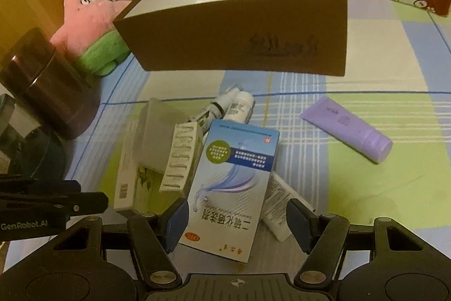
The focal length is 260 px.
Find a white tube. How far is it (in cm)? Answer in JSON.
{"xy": [279, 207], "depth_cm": 24.1}
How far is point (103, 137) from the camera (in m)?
0.37
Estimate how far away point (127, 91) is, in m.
0.42
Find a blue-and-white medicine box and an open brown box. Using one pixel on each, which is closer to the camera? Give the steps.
Blue-and-white medicine box: at (234, 178), depth ≈ 21.4 cm
Open brown box: at (238, 42), depth ≈ 31.4 cm
Comparison: 21.4 < 31.4
Closer: blue-and-white medicine box
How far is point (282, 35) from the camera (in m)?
0.28
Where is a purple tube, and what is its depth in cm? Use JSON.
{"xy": [347, 128], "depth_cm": 25.0}
